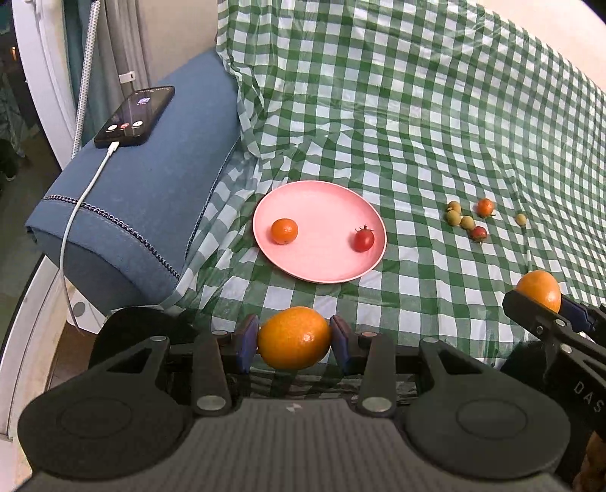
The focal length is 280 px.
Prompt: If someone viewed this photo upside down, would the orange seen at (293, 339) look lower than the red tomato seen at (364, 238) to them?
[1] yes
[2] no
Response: [2]

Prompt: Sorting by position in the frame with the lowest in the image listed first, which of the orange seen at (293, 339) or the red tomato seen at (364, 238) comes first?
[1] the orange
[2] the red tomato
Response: [1]

